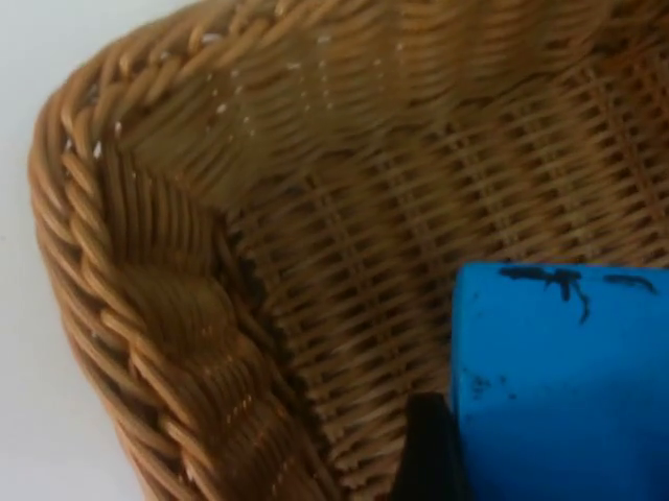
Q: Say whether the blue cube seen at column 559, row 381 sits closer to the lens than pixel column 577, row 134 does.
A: yes
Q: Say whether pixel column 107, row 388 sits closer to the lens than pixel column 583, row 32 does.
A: yes
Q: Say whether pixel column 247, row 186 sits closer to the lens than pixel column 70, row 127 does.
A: no
